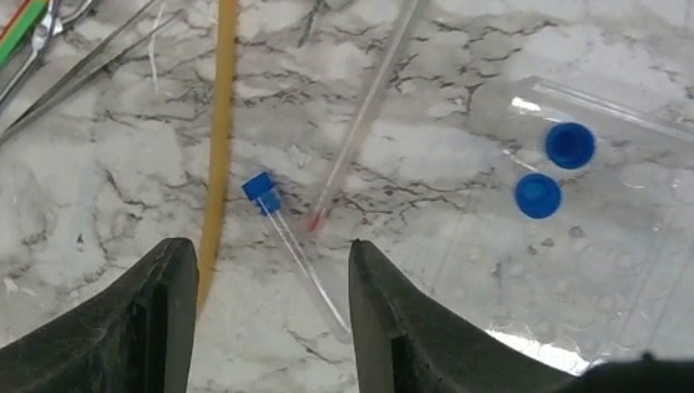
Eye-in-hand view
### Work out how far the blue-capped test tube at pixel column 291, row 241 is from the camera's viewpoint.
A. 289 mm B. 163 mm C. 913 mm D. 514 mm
A

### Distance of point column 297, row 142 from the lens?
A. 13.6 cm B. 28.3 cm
B

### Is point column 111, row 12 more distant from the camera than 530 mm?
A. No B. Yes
A

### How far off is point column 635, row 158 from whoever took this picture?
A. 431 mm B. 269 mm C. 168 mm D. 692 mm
B

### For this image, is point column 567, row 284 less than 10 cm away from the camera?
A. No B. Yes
A

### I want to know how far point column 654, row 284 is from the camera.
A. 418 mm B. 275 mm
B

